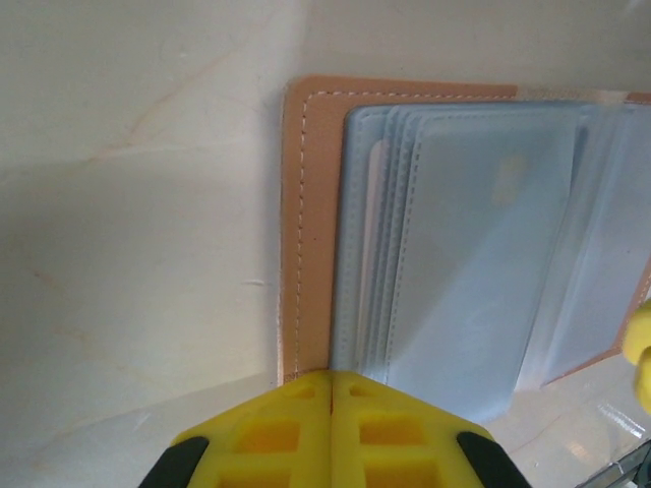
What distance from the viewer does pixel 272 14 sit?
6.5 cm

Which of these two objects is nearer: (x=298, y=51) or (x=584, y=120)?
(x=298, y=51)

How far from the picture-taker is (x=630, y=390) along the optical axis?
0.752 ft

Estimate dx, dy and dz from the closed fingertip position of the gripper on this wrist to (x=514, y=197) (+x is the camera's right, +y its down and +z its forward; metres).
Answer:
(0.045, -0.046, 0.006)

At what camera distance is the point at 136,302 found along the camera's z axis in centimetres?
7.3

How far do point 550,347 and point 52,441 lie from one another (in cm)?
14.7

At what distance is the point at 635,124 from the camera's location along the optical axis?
11.8 cm

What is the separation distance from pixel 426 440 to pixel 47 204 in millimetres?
70

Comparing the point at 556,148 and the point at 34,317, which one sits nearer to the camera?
the point at 34,317

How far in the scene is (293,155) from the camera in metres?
0.072

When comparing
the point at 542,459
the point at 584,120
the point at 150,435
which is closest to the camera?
the point at 150,435

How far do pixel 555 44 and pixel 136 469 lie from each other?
0.457 feet

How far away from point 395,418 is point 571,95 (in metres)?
0.095

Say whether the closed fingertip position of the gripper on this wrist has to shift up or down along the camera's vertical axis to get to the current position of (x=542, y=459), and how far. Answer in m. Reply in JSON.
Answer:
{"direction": "down", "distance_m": 0.078}

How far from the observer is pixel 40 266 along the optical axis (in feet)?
0.208

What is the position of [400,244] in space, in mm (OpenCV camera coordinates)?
(16, 0, 88)

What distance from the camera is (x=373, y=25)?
7.3cm

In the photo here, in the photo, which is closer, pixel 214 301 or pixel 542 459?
pixel 214 301

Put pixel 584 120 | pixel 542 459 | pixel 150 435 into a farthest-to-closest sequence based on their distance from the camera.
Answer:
pixel 542 459
pixel 584 120
pixel 150 435

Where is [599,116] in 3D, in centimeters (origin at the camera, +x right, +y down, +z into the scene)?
(7.6, -3.5, 11.0)

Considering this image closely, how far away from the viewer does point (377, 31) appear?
74 millimetres

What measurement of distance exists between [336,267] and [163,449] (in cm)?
5.7

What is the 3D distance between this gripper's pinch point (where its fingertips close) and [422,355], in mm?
27

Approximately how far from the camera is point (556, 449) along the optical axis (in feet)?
0.691

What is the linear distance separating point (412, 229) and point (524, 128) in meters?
0.037

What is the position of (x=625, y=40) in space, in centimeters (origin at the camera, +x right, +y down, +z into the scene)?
(8.1, -5.5, 10.7)

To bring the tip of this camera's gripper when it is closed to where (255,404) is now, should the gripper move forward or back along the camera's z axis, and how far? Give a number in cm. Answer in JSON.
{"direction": "back", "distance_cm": 1.9}
